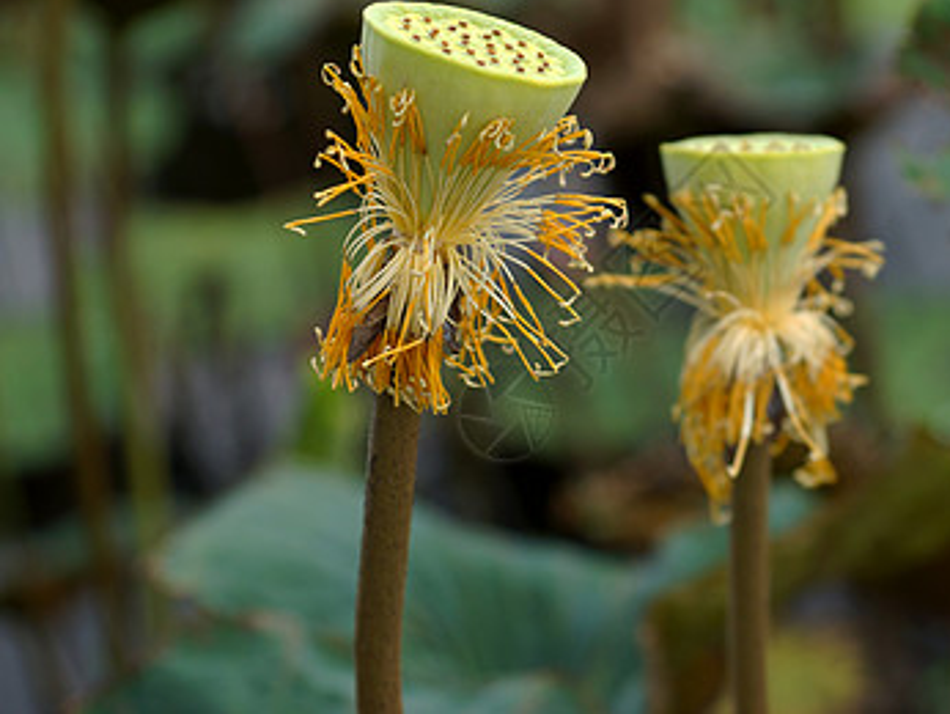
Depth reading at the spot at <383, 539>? Depth: 0.356 m.
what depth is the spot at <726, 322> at I'd say 0.396 m.
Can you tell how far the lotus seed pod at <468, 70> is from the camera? The lotus seed pod at <468, 70> sits about 0.340 m away.
